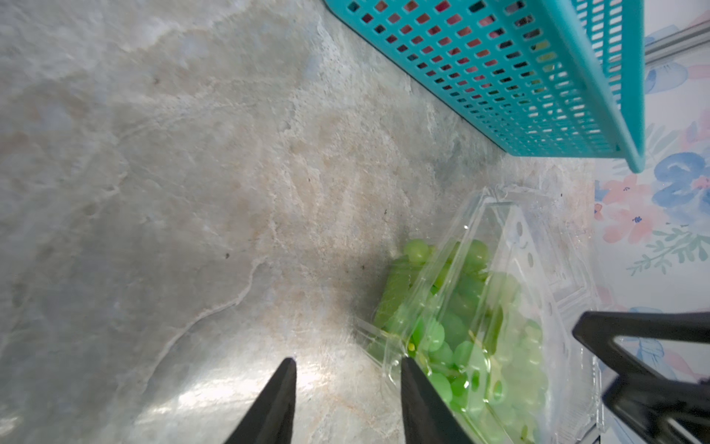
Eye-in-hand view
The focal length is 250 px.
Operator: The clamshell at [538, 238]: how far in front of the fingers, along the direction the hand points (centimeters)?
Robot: Approx. 24.5 cm.
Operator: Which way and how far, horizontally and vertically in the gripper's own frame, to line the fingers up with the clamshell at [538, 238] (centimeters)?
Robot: The gripper should go 26.8 cm right and 8.5 cm down.
